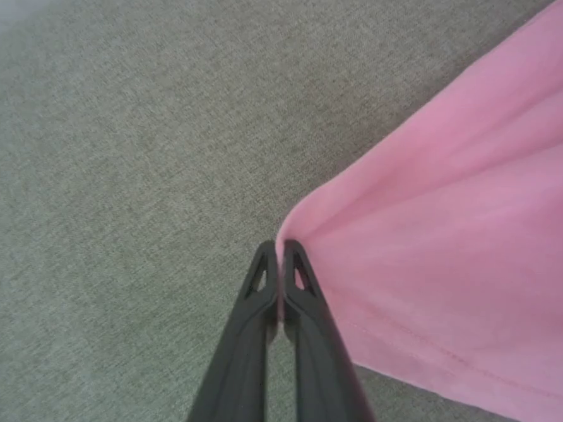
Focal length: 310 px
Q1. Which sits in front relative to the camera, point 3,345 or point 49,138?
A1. point 3,345

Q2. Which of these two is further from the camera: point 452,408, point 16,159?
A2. point 16,159

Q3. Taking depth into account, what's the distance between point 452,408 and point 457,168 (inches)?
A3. 3.7

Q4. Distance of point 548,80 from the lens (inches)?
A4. 5.0

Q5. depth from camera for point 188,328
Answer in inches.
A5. 5.2

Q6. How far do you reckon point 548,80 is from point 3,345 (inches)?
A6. 10.8

